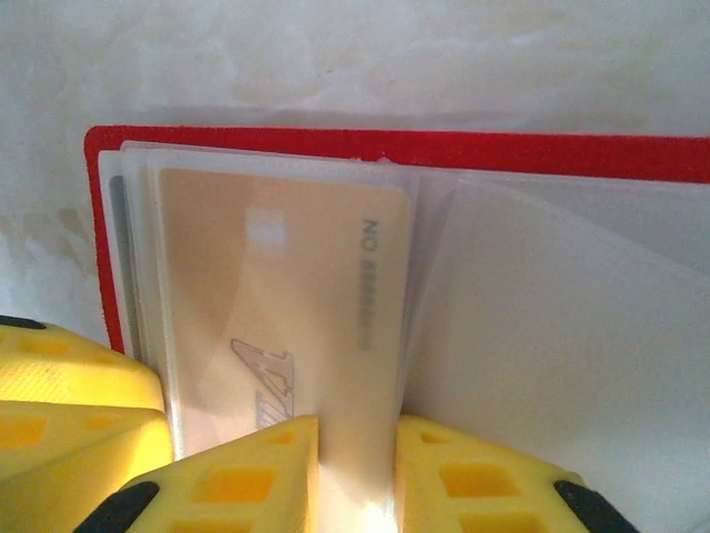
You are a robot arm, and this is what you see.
Which side of the image would the red cover at (x=679, y=160) move toward on its way to the tan credit card, the left or the right?
Left.
Tell me whether the red cover at (x=679, y=160) needs to go down or up in the image to reach the tan credit card.
Down.
